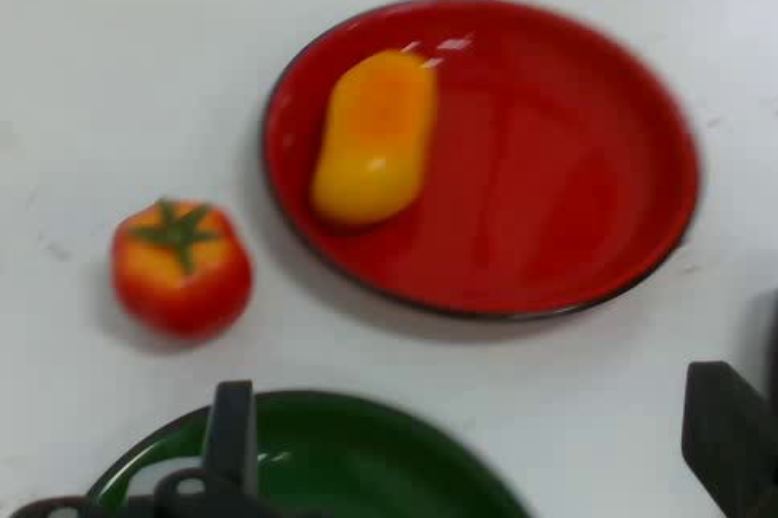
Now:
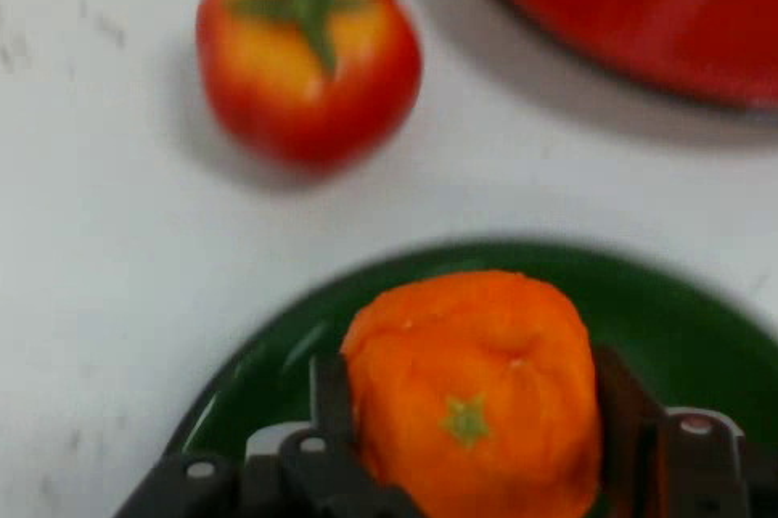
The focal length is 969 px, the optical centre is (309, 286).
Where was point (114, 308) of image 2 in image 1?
[38, 427]
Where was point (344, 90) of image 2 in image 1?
[199, 285]
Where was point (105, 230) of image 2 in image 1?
[38, 377]
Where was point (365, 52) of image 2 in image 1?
[213, 265]
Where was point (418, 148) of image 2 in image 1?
[254, 333]
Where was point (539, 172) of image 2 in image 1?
[330, 351]
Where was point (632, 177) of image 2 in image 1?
[389, 356]
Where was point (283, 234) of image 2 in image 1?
[160, 383]
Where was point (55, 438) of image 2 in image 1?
out of view
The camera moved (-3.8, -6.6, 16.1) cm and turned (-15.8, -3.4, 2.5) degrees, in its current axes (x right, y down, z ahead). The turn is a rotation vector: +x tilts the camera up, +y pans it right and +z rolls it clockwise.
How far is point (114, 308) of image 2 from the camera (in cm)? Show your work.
In image 1: (38, 427)
Lens distortion: small
Without the rotation = (38, 427) rotated by (15.8, 3.4, -2.5) degrees = (101, 168)
Shift in y = 168 - 308 = -140 px
Pixels from centre = 168 - 286 = -118 px
Depth = (focal length * move down - pixels from centre * move ahead) / shift = (969 * (-6.6) - (-118) * 16.1) / (-140) = (-6395.4 - (-1899.8)) / (-140) = -4495.6 / (-140) = 32.1 cm
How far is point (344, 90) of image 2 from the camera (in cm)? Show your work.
In image 1: (199, 285)
Lens distortion: small
Without the rotation = (199, 285) rotated by (15.8, 3.4, -2.5) degrees = (248, 15)
Shift in x = 248 - 344 = -96 px
Pixels from centre = 248 - 309 = -61 px
Depth = (focal length * move right - pixels from centre * move ahead) / shift = (969 * (-3.8) - (-61) * 16.1) / (-96) = (-3682.2 - (-982.1)) / (-96) = -2700.1 / (-96) = 28.1 cm
